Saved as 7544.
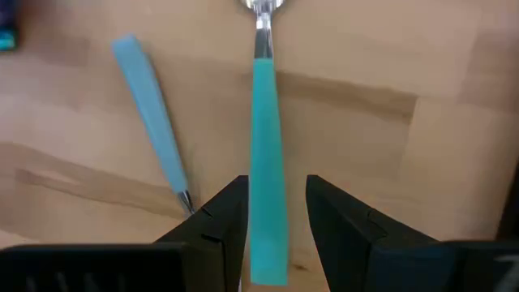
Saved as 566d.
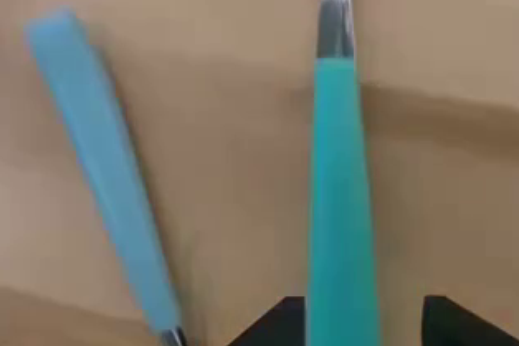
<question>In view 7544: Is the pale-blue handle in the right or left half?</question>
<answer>Left</answer>
